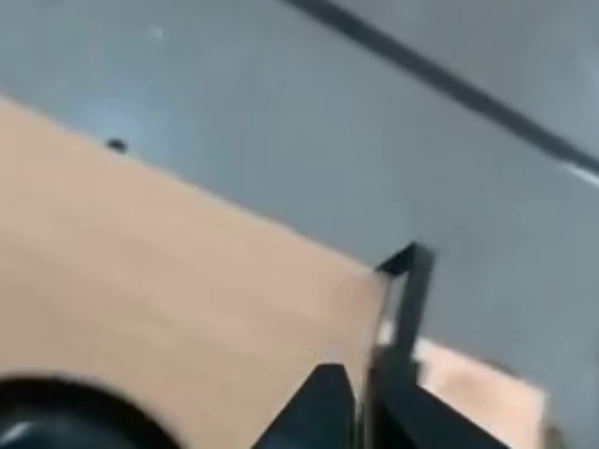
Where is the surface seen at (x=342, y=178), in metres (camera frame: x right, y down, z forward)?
(0.091, -0.094, 1.590)

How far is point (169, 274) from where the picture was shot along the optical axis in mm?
295

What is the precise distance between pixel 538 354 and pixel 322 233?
556 millimetres

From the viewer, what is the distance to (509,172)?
1.780m

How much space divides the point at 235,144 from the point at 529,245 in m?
0.721

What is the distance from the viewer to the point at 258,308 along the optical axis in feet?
0.996

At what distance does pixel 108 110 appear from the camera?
56.83 inches

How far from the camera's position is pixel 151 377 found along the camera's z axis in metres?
0.276

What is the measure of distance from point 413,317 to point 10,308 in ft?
0.489

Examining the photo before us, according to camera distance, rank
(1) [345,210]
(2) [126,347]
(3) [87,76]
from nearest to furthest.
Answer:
(2) [126,347] < (3) [87,76] < (1) [345,210]

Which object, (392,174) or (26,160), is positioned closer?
(26,160)

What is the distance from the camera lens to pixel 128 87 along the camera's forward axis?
58.19 inches

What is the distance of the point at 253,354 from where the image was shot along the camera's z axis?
0.295 metres

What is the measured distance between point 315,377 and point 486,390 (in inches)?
17.05

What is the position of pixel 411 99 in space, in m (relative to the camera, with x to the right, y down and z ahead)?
(0.258, -0.287, 1.748)

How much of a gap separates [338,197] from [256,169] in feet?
0.603

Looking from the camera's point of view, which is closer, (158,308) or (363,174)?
(158,308)

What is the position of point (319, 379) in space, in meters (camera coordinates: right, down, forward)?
(0.003, 0.021, 0.100)

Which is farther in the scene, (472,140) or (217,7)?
(472,140)

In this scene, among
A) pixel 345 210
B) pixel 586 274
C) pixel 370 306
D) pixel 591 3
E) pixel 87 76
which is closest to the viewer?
pixel 370 306

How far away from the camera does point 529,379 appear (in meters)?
1.584

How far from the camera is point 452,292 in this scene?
1588 mm

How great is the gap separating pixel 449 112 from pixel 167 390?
1.588 meters
